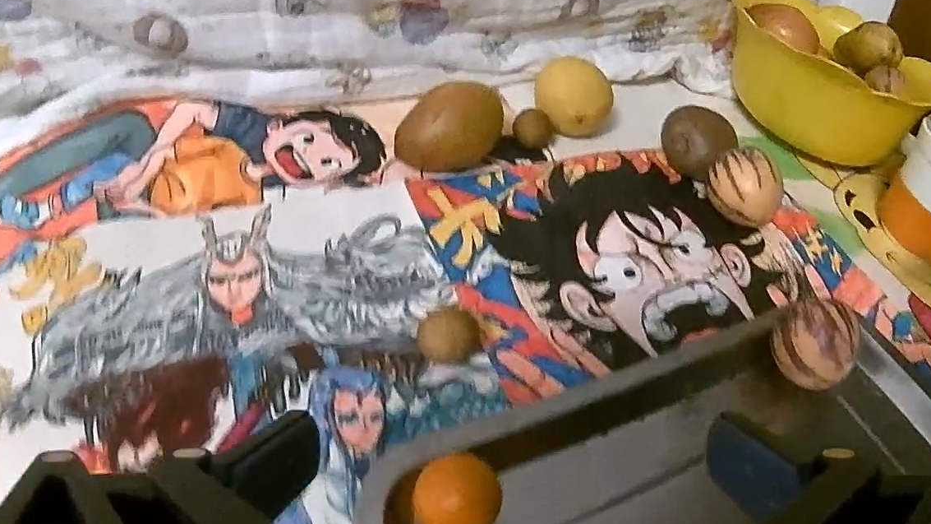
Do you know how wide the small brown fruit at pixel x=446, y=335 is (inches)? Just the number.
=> 1.1
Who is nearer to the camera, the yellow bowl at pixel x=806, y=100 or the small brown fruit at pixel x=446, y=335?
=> small brown fruit
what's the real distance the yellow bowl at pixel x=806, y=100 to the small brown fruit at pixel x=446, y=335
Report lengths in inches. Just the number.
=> 13.6
